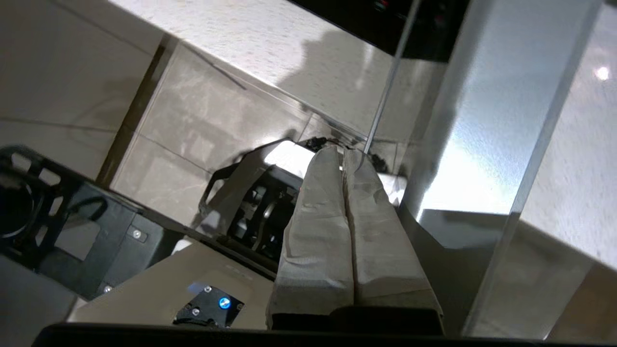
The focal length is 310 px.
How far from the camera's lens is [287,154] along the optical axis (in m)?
0.926

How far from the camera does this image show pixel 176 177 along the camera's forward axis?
1.214m

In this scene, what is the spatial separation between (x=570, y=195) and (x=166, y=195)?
4.059ft

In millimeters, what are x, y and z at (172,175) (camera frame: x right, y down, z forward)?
(-542, 5, 1214)

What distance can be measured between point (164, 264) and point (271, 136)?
880 mm

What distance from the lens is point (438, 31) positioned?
0.340m

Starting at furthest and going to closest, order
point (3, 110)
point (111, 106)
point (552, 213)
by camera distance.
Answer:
point (111, 106), point (3, 110), point (552, 213)

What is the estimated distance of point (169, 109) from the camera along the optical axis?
1.198 meters

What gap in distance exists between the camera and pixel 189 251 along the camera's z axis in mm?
378

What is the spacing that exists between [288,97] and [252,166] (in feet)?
1.991

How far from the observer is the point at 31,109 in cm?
81.9

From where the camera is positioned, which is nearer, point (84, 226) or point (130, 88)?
point (84, 226)

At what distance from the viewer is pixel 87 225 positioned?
1.363 ft

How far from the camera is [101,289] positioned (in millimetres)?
414

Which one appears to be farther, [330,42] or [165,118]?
[165,118]

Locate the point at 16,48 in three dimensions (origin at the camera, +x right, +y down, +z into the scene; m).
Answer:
(-0.713, -0.306, 0.741)

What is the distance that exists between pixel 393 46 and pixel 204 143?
98.4 centimetres

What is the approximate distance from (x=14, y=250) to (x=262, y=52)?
426 mm

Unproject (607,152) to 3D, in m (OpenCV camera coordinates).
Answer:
(0.327, -0.024, 0.333)

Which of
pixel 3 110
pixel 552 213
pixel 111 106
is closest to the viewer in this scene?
pixel 552 213

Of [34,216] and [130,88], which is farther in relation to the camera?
[130,88]

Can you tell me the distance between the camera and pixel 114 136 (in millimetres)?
1116

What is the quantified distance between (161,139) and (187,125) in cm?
12.1
